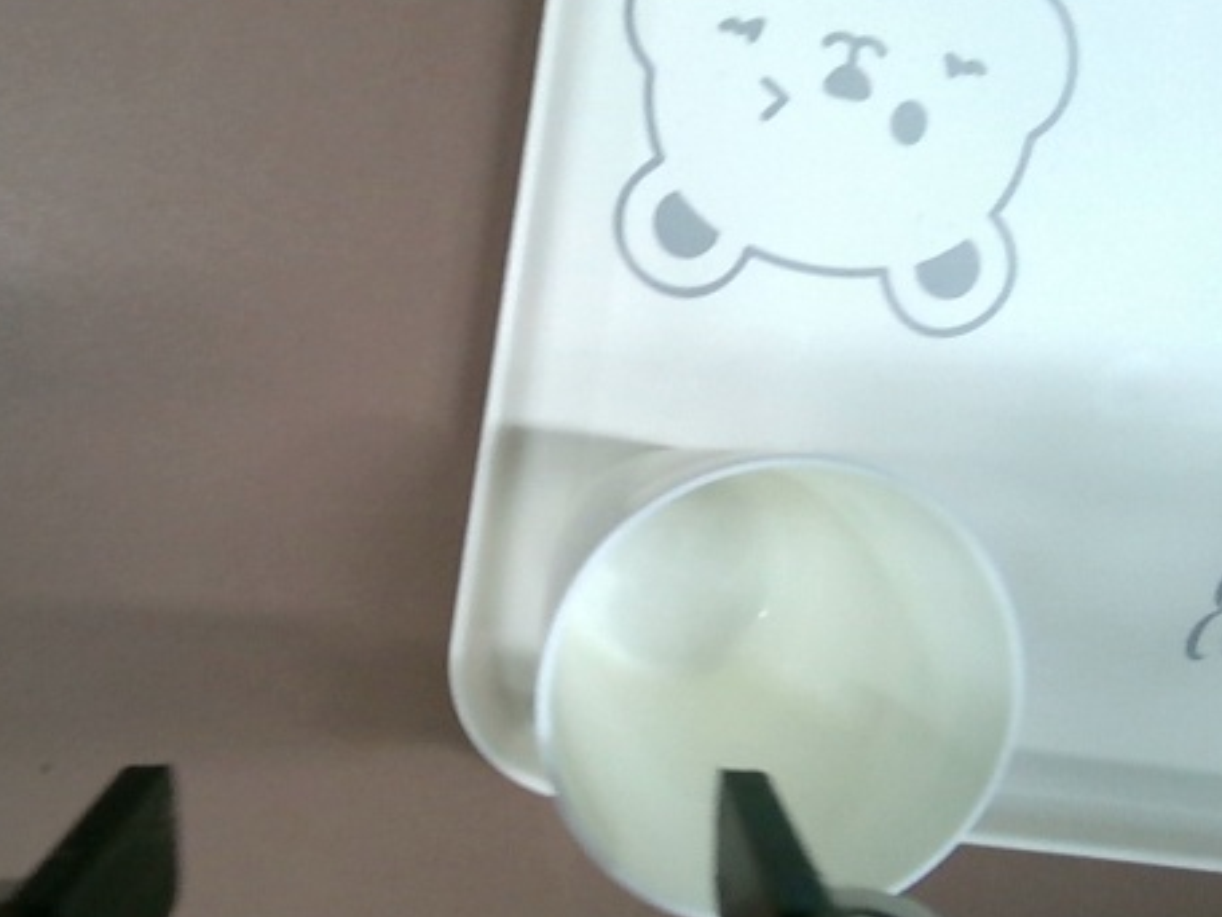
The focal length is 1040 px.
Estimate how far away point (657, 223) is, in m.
0.23
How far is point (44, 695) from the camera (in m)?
0.24
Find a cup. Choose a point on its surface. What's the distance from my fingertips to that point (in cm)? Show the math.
Where the fingertips would meet: at (444, 836), depth ~ 16.4 cm
Cup: at (789, 618), depth ~ 24.2 cm
Forward = object depth - fingertip depth = 24.2 - 16.4 = 7.8 cm
Right of the fingertips ~ 7.5 cm
Down from the fingertips ~ -2.2 cm
Total distance = sqrt(forward**2 + right**2 + down**2) = sqrt(7.8**2 + 7.5**2 + (-2.2)**2) = 11.0 cm
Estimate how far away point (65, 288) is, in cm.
22.8
